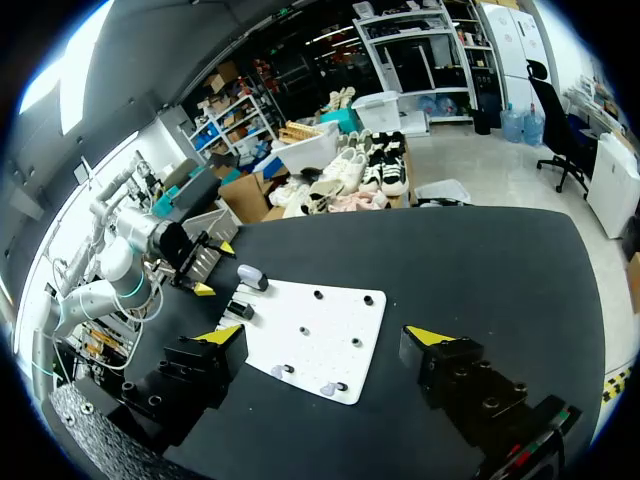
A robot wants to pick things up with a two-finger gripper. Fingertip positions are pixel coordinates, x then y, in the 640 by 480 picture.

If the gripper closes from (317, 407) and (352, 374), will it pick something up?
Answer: Yes

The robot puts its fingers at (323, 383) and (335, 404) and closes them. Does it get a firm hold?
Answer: Yes

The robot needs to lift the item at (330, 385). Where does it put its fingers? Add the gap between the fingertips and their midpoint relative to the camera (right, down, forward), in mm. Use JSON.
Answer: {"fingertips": [[330, 404], [337, 375]], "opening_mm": 38, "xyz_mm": [12, 164, 210]}

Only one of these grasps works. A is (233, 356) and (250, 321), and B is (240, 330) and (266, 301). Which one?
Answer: B

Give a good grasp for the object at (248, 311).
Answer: [[244, 333], [263, 299]]

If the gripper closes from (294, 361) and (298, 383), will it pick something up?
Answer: No

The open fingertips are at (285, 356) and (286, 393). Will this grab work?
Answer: Yes

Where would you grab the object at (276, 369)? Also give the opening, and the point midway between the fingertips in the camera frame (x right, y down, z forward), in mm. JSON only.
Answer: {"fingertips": [[284, 392], [286, 357]], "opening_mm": 51, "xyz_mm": [-52, 166, 245]}

